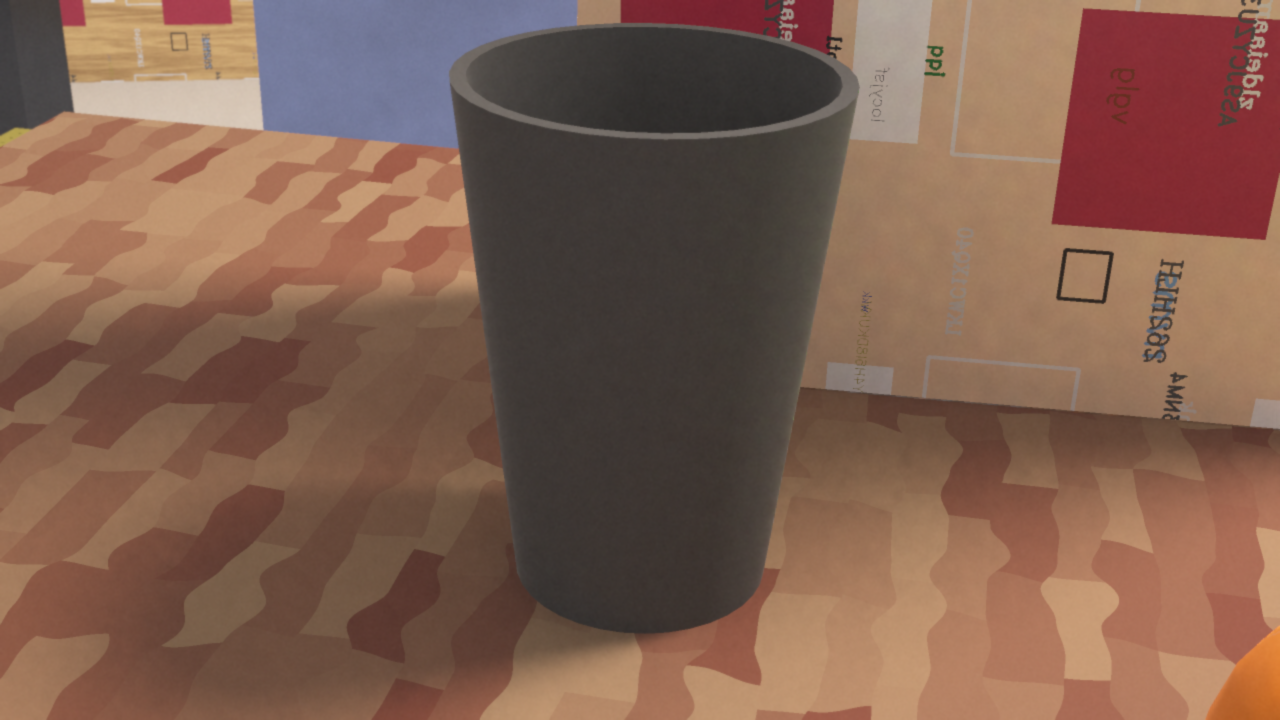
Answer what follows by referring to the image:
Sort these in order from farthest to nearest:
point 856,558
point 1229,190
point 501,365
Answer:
point 1229,190
point 856,558
point 501,365

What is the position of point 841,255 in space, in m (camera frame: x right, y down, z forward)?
(0.049, -0.025, 0.389)

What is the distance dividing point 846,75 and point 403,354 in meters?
0.17

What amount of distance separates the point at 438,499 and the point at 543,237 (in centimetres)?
10.1

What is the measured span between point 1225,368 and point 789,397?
0.14 metres

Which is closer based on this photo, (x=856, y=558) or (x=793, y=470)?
(x=856, y=558)

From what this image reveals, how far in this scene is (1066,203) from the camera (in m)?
0.38

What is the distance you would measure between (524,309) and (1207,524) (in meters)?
0.17

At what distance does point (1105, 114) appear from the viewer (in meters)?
0.36

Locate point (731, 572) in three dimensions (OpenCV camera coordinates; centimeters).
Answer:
(1.8, 4.1, 31.1)

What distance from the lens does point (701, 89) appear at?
0.32 meters

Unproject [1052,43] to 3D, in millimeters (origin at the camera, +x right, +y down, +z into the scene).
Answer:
(92, -71, 360)

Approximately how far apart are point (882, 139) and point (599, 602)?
0.14 metres

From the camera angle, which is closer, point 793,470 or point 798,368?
point 798,368

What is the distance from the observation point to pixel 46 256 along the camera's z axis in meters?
0.47

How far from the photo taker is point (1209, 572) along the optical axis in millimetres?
335

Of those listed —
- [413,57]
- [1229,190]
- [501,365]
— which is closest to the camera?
[501,365]

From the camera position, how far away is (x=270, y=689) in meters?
0.29

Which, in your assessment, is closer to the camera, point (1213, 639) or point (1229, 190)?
point (1213, 639)

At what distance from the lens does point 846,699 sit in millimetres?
294

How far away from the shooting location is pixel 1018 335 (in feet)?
1.28

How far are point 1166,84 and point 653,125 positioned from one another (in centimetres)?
12.1

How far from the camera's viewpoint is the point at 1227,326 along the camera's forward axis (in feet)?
1.25
